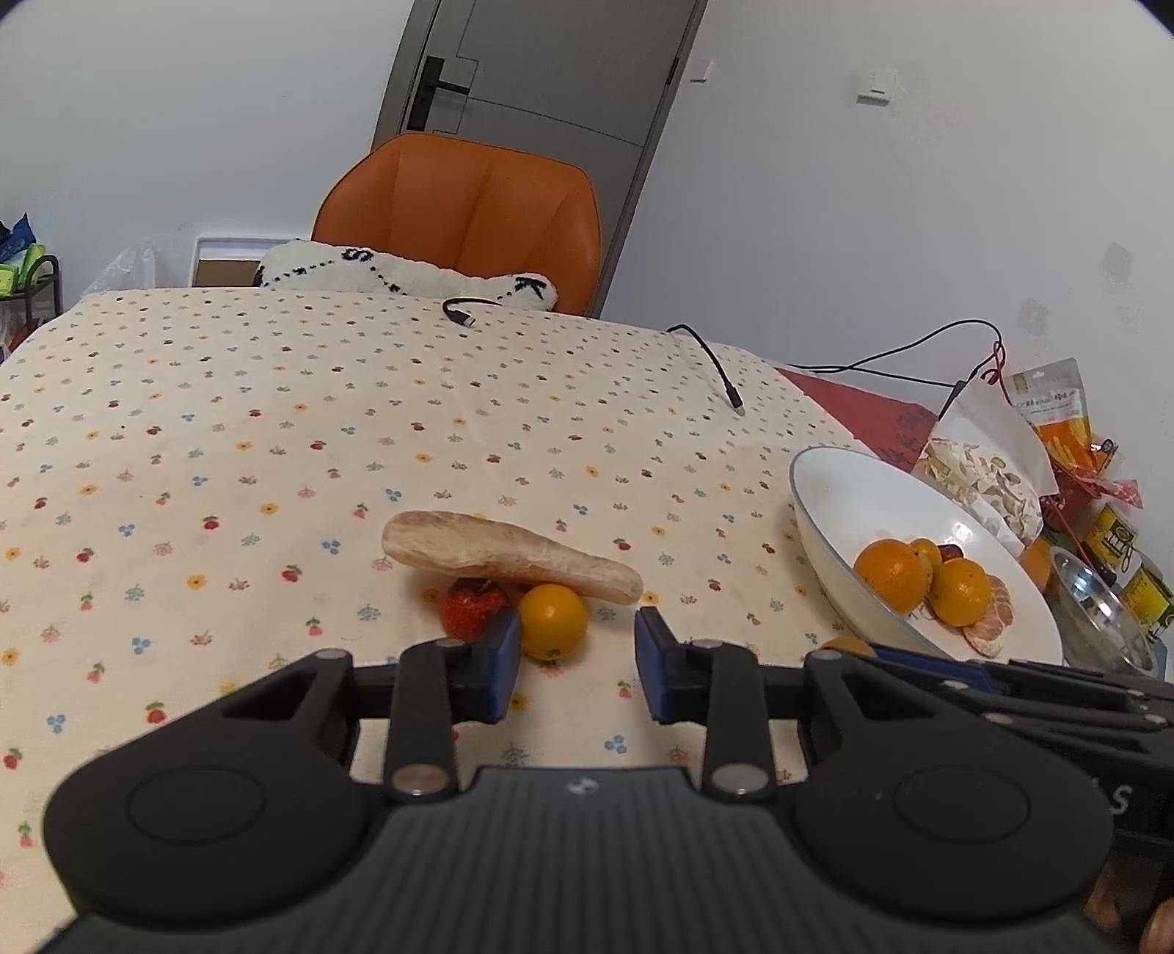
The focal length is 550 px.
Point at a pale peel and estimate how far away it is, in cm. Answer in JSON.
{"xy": [458, 544], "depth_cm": 16.7}
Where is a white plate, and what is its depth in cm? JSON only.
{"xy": [853, 498], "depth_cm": 32.5}
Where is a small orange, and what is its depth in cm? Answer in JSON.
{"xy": [960, 594], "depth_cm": 24.6}
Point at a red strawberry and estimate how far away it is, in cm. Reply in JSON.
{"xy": [470, 604], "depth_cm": 16.9}
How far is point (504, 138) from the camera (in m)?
1.396
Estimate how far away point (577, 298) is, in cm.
80.7
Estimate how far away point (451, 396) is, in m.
0.319
